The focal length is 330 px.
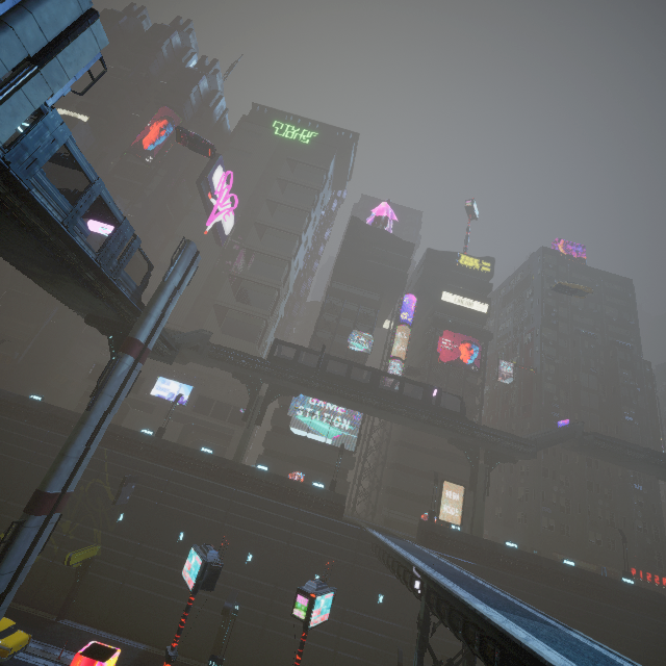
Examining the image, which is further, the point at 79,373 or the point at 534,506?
the point at 79,373

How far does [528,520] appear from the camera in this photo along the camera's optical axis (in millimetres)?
42688

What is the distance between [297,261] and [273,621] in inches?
2142

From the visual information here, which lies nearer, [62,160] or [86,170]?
[86,170]

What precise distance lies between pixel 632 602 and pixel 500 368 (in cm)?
3555

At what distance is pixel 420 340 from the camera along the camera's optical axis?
55.2 metres

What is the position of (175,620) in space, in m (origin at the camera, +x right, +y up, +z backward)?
(-12.55, -22.90, -26.50)

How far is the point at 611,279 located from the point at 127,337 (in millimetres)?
74703

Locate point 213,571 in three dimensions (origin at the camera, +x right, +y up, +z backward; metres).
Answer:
(-6.22, -12.47, -17.39)

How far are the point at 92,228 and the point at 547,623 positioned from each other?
29564mm

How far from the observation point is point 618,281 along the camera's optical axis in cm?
5988

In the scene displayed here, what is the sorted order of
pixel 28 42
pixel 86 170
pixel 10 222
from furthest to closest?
1. pixel 86 170
2. pixel 10 222
3. pixel 28 42

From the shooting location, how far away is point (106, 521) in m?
28.6

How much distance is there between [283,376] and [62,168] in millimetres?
59354

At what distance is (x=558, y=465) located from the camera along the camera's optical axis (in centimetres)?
4419

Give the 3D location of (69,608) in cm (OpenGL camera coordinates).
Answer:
(-2041, -2130, -2577)

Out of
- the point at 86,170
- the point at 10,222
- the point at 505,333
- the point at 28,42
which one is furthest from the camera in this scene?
the point at 505,333

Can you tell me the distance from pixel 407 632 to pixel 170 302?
32.4 m

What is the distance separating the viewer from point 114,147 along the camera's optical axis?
213 ft

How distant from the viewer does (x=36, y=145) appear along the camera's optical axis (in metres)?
12.7

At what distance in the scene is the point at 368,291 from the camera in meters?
54.3

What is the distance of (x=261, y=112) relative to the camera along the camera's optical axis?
7338cm

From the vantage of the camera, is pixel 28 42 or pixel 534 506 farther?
pixel 534 506
